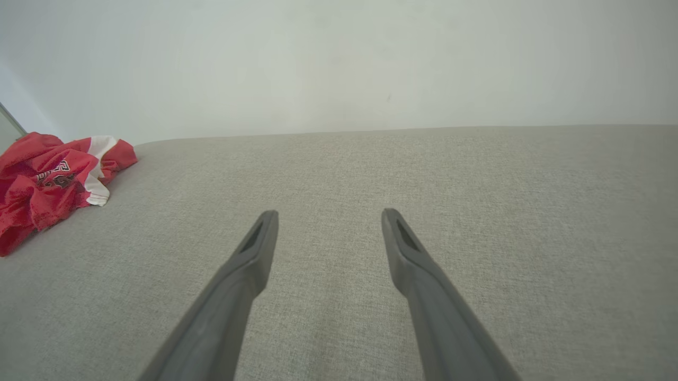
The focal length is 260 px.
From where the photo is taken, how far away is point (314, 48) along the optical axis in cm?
48.5

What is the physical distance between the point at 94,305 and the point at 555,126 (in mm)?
547

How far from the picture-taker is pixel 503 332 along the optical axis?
151 millimetres

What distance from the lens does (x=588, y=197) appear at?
0.214 metres

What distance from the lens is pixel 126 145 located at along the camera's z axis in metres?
0.436

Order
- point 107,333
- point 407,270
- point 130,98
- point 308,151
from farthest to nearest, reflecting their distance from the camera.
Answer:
1. point 130,98
2. point 308,151
3. point 107,333
4. point 407,270

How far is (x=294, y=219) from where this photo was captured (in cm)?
25.1

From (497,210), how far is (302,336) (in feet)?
0.613

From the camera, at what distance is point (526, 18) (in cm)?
37.7

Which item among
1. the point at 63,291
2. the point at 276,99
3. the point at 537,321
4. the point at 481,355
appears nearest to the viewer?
the point at 481,355

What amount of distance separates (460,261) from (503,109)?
1.350ft

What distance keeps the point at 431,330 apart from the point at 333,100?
54.3 cm

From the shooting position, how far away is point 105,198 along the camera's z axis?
35.3 centimetres

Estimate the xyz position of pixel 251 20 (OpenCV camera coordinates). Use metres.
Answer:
(-0.168, -0.361, 0.483)

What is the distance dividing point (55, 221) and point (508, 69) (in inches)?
28.54

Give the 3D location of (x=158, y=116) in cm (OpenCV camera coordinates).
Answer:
(-49.4, -25.5, 69.0)

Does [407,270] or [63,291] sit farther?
[63,291]

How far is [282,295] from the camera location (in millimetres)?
194

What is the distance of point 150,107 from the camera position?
2.226 ft

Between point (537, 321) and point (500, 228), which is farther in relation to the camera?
point (500, 228)

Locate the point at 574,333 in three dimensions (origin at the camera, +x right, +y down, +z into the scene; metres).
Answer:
(0.137, 0.072, 0.144)

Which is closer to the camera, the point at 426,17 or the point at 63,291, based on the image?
the point at 63,291

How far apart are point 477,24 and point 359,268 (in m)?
0.443
